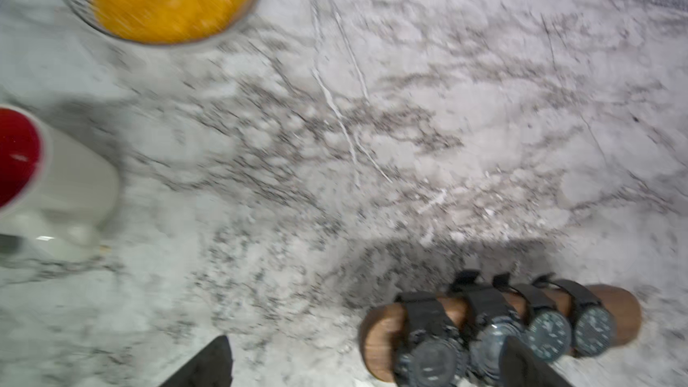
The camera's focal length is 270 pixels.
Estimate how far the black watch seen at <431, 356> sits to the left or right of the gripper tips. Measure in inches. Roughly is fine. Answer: Right 2 inches
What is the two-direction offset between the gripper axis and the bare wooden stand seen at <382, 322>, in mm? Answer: Right 16 millimetres, down 75 millimetres
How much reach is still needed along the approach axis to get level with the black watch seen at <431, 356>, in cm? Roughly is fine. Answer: ~5 centimetres
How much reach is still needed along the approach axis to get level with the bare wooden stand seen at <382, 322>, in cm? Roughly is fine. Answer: ~7 centimetres
